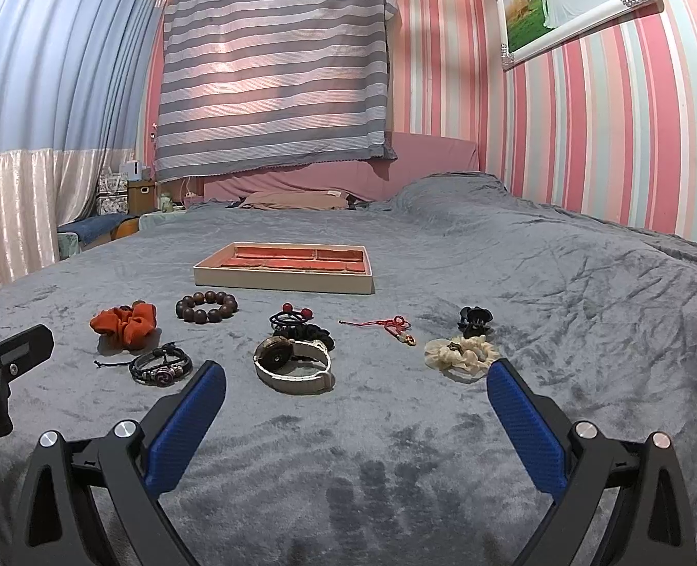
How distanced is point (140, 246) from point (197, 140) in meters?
1.488

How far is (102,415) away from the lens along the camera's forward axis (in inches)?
7.89

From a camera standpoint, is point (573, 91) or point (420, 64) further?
point (420, 64)

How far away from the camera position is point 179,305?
418mm

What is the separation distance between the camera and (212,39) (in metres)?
1.693

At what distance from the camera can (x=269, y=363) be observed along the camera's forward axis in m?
0.316

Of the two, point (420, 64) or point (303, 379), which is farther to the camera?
point (420, 64)

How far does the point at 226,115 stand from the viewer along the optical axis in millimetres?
1906

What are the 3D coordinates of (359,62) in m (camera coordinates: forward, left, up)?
(1.816, -0.067, 1.528)

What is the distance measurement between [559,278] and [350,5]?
235.5cm

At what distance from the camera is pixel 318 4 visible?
5.373 feet

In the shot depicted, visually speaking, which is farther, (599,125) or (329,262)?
(599,125)

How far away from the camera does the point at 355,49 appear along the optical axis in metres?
1.778

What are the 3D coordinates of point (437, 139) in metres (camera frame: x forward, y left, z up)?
(2.080, -0.647, 1.044)

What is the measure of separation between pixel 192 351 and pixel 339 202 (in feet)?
5.600

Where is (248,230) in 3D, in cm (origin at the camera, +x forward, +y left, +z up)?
(112.2, 37.1, 19.2)

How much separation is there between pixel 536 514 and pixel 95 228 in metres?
2.317

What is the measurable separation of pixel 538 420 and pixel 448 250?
0.811 meters

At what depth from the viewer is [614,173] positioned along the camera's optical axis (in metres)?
0.864

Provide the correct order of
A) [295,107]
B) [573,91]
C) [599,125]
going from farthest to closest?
[295,107]
[573,91]
[599,125]

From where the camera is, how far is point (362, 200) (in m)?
2.118

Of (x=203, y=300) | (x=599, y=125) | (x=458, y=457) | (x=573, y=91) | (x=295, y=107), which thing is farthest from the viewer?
(x=295, y=107)

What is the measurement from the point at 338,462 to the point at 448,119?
8.082ft
